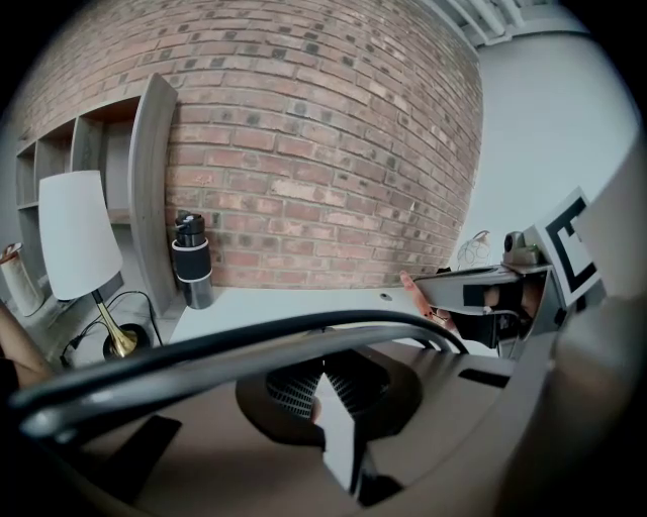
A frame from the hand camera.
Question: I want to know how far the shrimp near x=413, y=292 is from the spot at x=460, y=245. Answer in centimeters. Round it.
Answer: 102 centimeters

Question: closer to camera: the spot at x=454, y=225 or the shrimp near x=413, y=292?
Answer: the shrimp near x=413, y=292

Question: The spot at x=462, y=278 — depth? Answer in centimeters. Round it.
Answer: 10 centimeters

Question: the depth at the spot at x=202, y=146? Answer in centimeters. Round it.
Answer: 28 centimeters

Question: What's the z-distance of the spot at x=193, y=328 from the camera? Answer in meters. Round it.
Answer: 0.29 meters

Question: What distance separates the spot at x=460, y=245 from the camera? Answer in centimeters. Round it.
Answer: 77 centimeters

